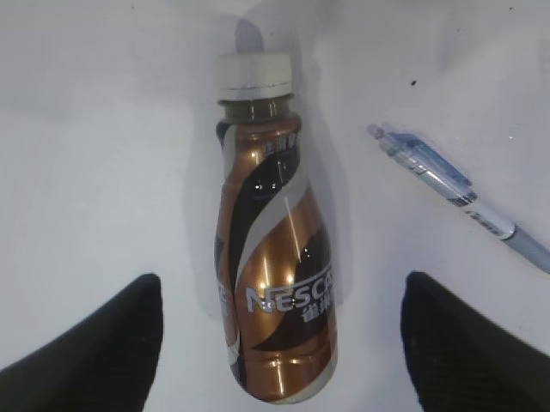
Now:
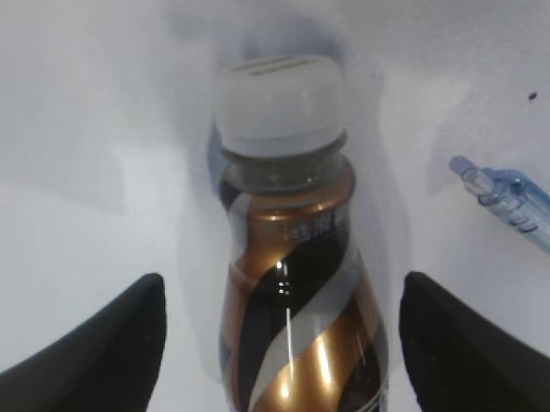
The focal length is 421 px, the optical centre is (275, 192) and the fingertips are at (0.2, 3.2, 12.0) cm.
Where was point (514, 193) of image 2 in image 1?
[409, 147]
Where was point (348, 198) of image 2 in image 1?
[296, 131]
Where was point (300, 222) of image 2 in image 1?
[267, 141]
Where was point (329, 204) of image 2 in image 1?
[284, 132]
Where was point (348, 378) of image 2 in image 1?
[302, 249]
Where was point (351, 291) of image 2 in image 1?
[301, 195]
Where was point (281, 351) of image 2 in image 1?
[257, 232]
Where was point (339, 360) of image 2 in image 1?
[295, 237]
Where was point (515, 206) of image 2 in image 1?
[409, 155]
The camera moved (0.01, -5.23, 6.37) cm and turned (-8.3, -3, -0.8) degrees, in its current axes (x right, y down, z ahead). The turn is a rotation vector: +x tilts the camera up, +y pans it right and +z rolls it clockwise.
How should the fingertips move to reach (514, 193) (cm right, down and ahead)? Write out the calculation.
Match in image 1: (409, 147)
Lens distortion: small
Without the rotation = (409, 147) rotated by (8.3, 3, 0.8) degrees = (439, 85)
Shift in y = 85 − 193 = -108 px
Pixels from centre = 85 − 192 = -107 px
Depth = (focal length × move down − pixels from centre × move ahead) ÷ shift = (421 × (-5.23) − (-107) × 6.37) ÷ (-108) = (-2201.83 − (-681.59)) ÷ (-108) = -1520.24 ÷ (-108) = 14.1 cm
Right of the camera = (x − centre x) × depth ÷ focal length = (514 − 275) × 14.1 ÷ 421 = 8.0 cm
Down from the camera = (y − centre y) × depth ÷ focal length = (193 − 192) × 14.1 ÷ 421 = 0.0 cm
Offset = (right, down, depth) − fingertips = (8.0, 0.0, 14.1) − (0.2, 3.2, 12.0) = (7.8, -3.2, 2.1) cm
If I closed now, would that point be between the fingertips? no
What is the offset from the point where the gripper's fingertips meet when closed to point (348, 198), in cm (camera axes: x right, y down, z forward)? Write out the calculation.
Match in image 1: (296, 131)
Lens distortion: small
Without the rotation = (296, 131) rotated by (8.3, 3, 0.8) degrees = (321, 67)
Shift in y = 67 − 198 = -131 px
Pixels from centre = 67 − 192 = -125 px
Depth = (focal length × move down − pixels from centre × move ahead) ÷ shift = (421 × (-5.23) − (-125) × 6.37) ÷ (-131) = (-2201.83 − (-796.25)) ÷ (-131) = -1405.58 ÷ (-131) = 10.7 cm
Right of the camera = (x − centre x) × depth ÷ focal length = (348 − 275) × 10.7 ÷ 421 = 1.9 cm
Down from the camera = (y − centre y) × depth ÷ focal length = (198 − 192) × 10.7 ÷ 421 = 0.2 cm
Offset = (right, down, depth) − fingertips = (1.9, 0.2, 10.7) − (0.2, 3.2, 12.0) = (1.7, -3.0, -1.3) cm
If I closed now, would that point be between the fingertips? no
